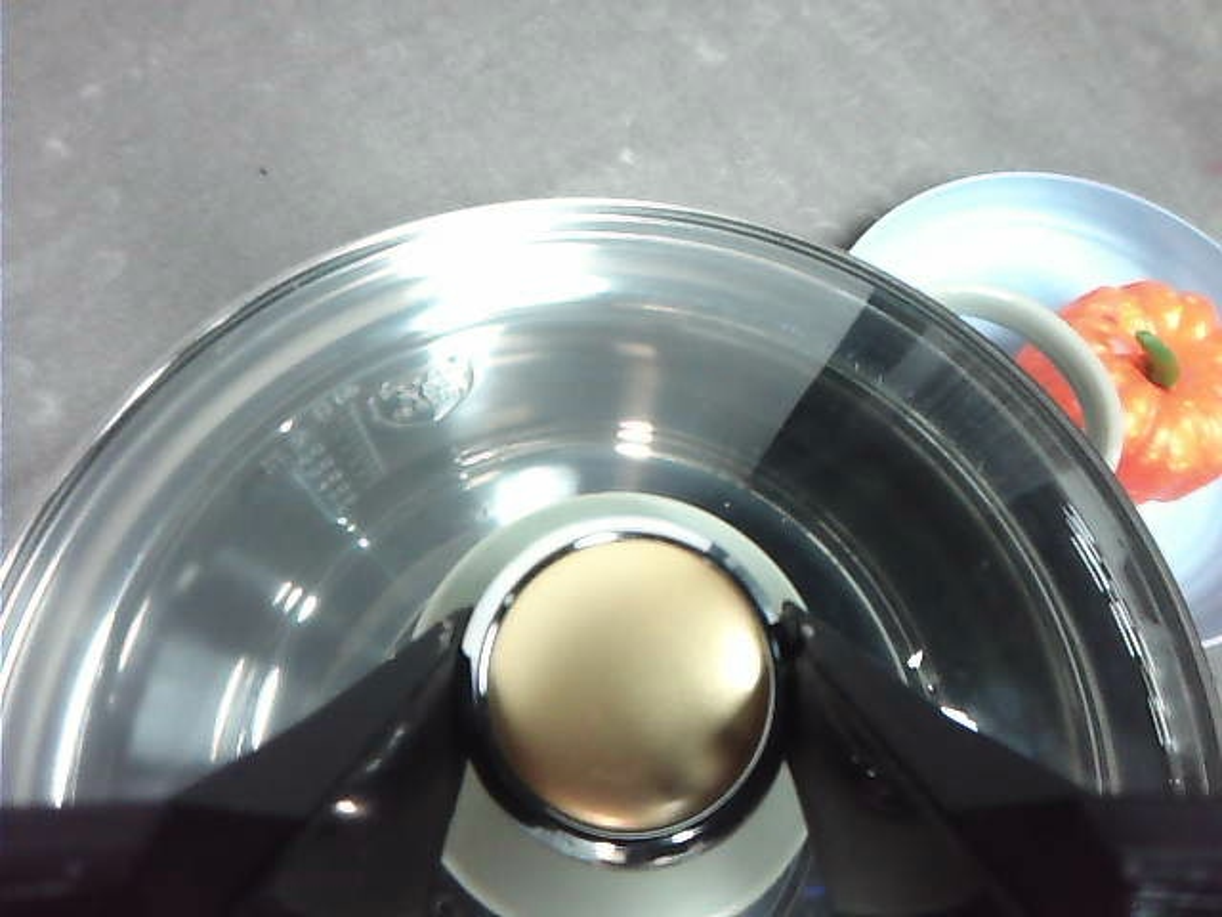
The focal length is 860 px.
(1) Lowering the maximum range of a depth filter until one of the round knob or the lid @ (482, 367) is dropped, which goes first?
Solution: the lid
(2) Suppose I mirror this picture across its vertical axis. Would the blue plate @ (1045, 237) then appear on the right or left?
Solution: left
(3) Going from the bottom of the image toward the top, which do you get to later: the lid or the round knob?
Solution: the lid
